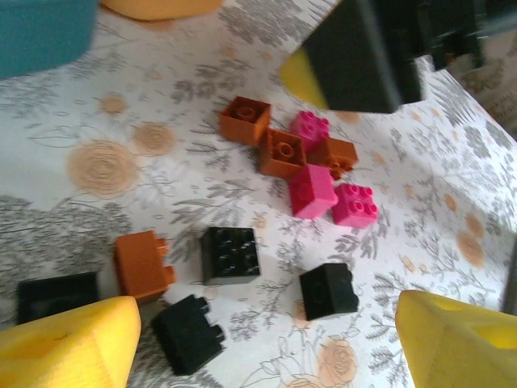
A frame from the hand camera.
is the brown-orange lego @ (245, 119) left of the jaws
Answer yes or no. Yes
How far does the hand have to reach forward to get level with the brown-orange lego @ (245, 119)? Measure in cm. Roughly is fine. 17 centimeters.
